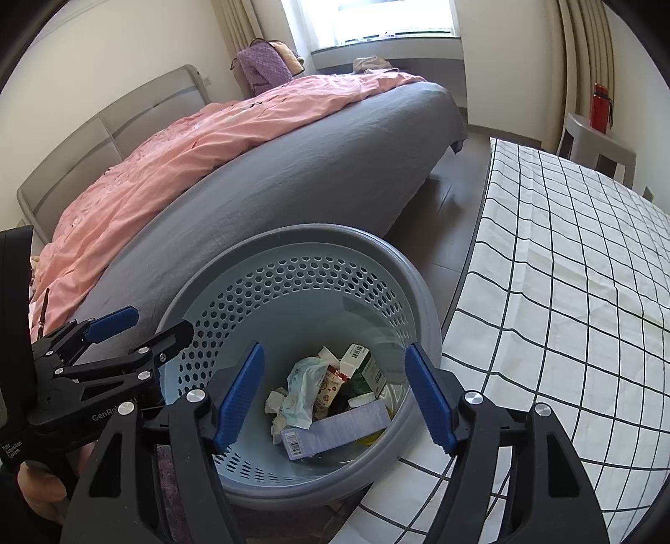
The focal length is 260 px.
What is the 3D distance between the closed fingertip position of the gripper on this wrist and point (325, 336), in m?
0.260

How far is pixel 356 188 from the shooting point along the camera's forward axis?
1.593ft

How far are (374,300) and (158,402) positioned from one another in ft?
0.760

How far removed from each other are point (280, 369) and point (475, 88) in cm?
200.1

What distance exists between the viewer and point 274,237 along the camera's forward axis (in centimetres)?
28.0

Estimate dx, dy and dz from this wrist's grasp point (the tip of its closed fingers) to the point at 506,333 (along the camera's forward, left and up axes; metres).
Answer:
(0.034, -0.131, -0.005)

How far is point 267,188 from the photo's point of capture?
1.199 ft

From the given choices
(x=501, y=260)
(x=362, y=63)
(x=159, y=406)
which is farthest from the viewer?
(x=362, y=63)

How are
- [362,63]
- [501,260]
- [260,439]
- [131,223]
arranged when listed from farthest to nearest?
[362,63]
[131,223]
[260,439]
[501,260]

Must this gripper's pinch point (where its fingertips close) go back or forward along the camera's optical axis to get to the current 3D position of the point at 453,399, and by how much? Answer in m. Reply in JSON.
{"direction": "back", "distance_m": 0.056}

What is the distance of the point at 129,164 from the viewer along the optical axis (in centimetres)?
119.0

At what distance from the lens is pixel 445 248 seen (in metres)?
0.887

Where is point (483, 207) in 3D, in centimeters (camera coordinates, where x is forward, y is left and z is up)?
(24.5, -16.5, 8.1)

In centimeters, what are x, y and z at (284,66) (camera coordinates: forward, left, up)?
(130.5, 35.8, 149.2)

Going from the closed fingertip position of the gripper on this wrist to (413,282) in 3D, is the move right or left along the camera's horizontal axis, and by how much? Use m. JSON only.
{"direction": "right", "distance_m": 0.058}

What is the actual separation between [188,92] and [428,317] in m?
2.510

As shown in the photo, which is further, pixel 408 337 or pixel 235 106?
pixel 235 106

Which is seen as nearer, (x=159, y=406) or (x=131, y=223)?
(x=159, y=406)

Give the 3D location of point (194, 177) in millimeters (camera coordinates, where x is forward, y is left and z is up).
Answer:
(400, 261, 191)

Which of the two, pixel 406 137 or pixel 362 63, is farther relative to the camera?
pixel 362 63

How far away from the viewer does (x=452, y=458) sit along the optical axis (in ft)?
0.385

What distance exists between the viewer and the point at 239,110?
70.7 centimetres

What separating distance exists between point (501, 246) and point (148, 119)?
7.714ft

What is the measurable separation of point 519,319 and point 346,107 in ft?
2.029

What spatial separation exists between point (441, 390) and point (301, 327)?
305 millimetres

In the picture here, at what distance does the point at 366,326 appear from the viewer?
1.097 ft

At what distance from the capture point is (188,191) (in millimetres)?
381
